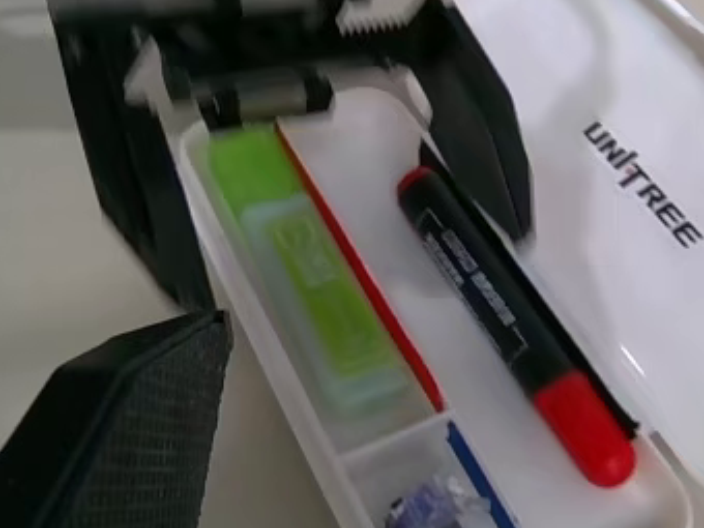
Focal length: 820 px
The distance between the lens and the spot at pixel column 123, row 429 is 7.3 centimetres.
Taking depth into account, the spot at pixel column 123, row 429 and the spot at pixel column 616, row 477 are 18.5 centimetres apart.
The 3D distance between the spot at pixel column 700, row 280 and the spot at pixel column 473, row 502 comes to 8.8 centimetres.
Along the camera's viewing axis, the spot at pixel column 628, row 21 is 24.7 centimetres out.
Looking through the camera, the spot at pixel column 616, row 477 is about 22.5 centimetres away.
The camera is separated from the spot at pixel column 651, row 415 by 22.7 centimetres.
